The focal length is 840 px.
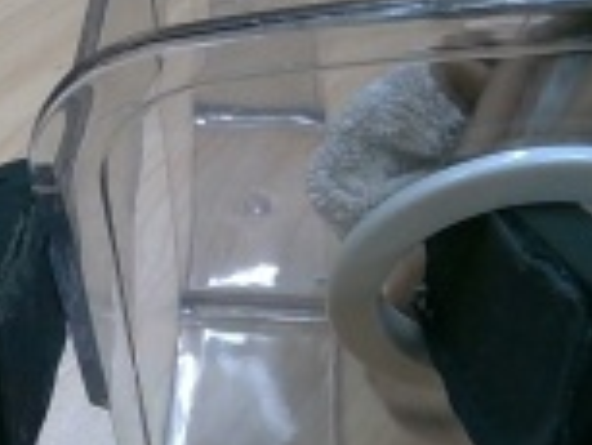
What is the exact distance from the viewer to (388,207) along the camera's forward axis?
95mm

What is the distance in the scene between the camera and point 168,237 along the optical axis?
0.10 meters

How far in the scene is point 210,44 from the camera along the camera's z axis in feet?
0.29

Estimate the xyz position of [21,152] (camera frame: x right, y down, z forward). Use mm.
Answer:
(-91, -23, 269)

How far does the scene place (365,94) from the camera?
3.62 inches

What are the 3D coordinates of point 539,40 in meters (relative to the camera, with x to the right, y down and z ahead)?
(0.024, -0.018, 0.088)

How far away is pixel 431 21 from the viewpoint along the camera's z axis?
86 millimetres

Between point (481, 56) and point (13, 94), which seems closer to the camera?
point (481, 56)

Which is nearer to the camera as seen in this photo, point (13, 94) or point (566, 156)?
point (566, 156)

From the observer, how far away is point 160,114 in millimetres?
94

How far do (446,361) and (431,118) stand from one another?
0.099 ft

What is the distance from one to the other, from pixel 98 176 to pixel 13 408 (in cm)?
2.8

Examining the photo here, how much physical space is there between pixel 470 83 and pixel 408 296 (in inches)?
1.12

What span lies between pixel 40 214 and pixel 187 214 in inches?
0.70

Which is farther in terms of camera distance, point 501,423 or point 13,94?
point 13,94

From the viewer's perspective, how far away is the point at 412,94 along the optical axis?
9.1 centimetres

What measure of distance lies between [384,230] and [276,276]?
0.02m

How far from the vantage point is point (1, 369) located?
7.6 cm

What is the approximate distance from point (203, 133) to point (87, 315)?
2.6cm

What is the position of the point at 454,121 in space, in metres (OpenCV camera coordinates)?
(0.016, -0.011, 0.092)

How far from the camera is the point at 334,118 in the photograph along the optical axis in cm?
9.3
